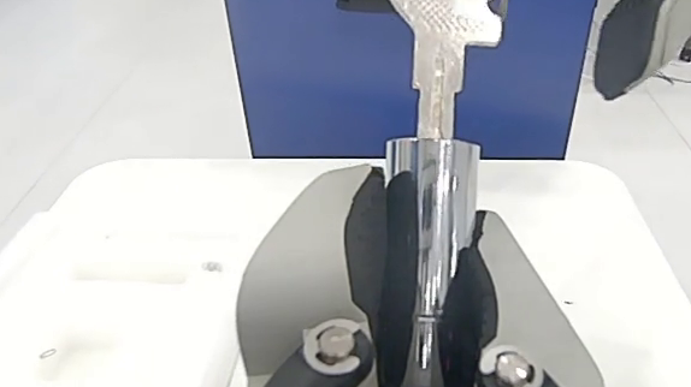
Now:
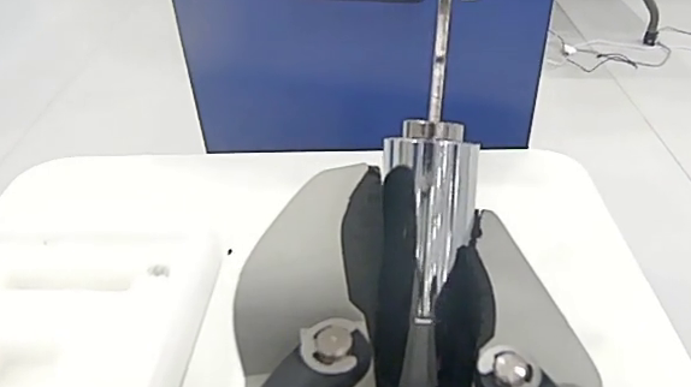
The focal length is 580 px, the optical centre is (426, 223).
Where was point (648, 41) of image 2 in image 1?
[684, 57]
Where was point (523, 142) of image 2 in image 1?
[560, 153]
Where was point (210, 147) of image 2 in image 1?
[256, 152]
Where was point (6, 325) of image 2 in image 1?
[70, 312]
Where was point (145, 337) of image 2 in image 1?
[199, 327]
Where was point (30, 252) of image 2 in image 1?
[92, 246]
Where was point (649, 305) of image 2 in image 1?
[686, 314]
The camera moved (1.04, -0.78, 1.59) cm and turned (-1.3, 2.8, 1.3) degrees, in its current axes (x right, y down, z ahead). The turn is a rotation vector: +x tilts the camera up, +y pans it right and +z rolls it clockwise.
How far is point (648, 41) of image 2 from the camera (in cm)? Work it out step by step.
Same point in image 1: (684, 57)
Lens distortion: small
With the camera's turn undone = (684, 57) rotated by (1.3, -2.8, -1.3) degrees = (648, 41)
Disparity in x = 648 - 648 = 0 px, too small to triangulate
Depth ≈ 250.9 cm
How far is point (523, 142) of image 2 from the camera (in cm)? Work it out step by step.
Same point in image 1: (560, 153)
Lens distortion: small
With the camera's turn undone = (560, 153) rotated by (1.3, -2.8, -1.3) degrees = (529, 138)
Disparity in x = 529 - 523 = 6 px, too small to triangulate
Depth ≈ 70.7 cm
